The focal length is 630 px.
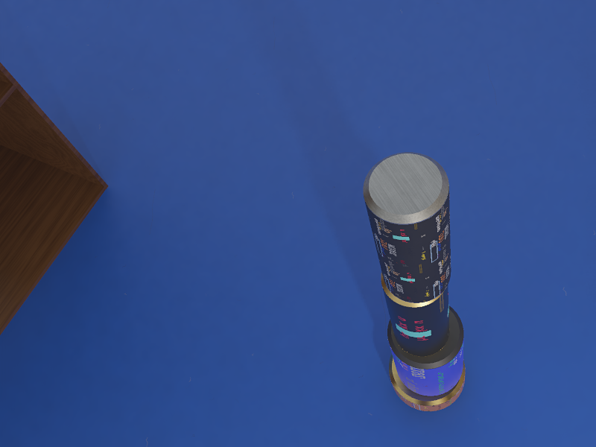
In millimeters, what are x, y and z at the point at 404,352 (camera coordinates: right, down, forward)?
(103, 125, 609)

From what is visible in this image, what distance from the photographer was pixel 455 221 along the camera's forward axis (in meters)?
0.83

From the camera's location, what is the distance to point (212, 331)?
0.83 m

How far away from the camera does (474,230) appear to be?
81.5 cm

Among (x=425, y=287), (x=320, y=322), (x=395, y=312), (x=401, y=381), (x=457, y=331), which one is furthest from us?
(x=320, y=322)

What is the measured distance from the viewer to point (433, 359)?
600 millimetres

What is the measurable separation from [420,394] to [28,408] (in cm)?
51.2

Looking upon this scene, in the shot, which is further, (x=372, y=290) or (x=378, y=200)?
(x=372, y=290)

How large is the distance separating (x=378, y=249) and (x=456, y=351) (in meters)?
0.21

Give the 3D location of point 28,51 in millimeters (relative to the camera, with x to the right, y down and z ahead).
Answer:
(-514, -329, 1199)

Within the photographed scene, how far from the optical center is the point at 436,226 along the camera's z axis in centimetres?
39.3

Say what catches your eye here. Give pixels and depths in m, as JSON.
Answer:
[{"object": "can", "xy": [410, 224], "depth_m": 0.379}]

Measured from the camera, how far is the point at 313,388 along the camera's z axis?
0.76 meters

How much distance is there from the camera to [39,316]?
0.90 m

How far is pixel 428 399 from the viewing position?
0.69 metres

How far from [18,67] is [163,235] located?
523mm

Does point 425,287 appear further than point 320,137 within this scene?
No

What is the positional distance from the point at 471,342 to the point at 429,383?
0.418 feet
